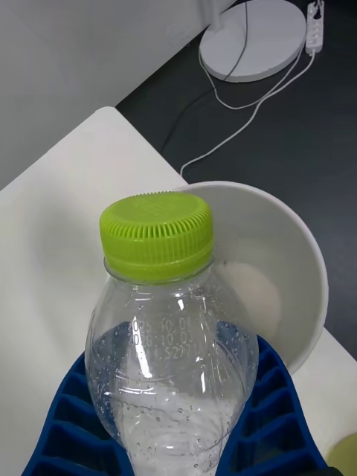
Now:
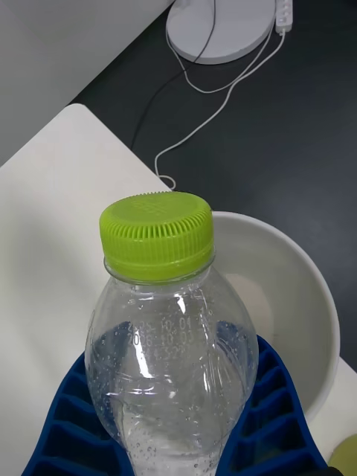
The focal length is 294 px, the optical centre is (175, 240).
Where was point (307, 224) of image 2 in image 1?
[330, 238]
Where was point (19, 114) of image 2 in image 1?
[59, 124]
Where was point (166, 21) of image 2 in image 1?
[200, 44]
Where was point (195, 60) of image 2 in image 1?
[225, 78]
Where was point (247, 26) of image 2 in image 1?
[277, 47]
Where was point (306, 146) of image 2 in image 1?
[331, 161]
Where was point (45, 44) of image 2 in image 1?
[87, 62]
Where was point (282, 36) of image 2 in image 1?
[311, 56]
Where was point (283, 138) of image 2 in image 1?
[309, 153]
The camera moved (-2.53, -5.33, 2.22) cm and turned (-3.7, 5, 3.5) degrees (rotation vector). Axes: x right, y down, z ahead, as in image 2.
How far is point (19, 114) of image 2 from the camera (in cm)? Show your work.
Match in image 1: (59, 124)
Lens distortion: small
Corrected for the turn = (59, 124) rotated by (3.7, -5, -3.5) degrees = (16, 105)
Parallax in y = 105 − 114 = -9 px, too small to triangulate
Depth by eye ≈ 147.3 cm
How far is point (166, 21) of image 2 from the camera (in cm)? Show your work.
Match in image 1: (200, 44)
Lens distortion: too large to triangulate
Depth by eye ≈ 159.8 cm
